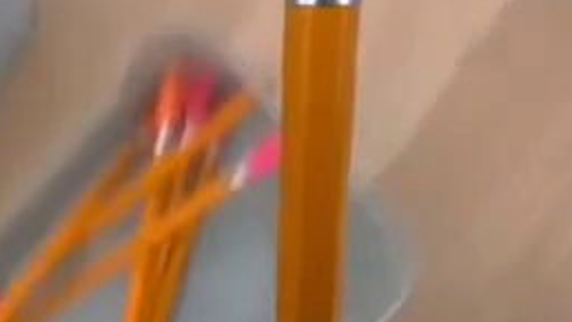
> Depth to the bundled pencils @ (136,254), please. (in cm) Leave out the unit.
30.8
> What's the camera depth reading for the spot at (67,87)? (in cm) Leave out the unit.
34.9
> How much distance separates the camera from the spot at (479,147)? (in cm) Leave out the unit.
35.0
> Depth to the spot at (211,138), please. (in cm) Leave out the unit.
29.5
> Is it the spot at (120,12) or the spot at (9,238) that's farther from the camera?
spot at (120,12)
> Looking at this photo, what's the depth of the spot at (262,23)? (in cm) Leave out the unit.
35.1
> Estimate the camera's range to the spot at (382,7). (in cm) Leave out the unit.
35.1
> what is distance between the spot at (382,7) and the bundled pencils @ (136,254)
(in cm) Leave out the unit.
16.2
